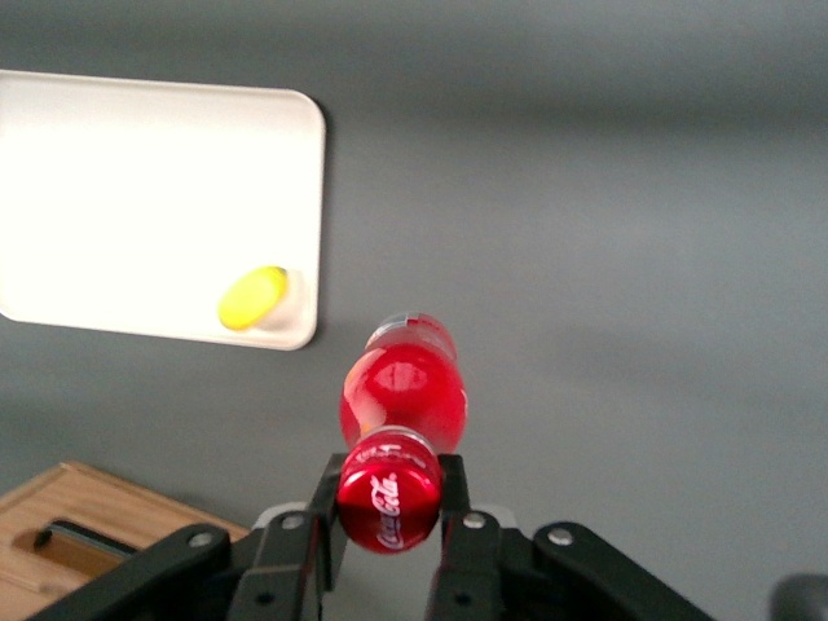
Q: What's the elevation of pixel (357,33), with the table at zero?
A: 0 inches
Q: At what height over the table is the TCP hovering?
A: 15 inches
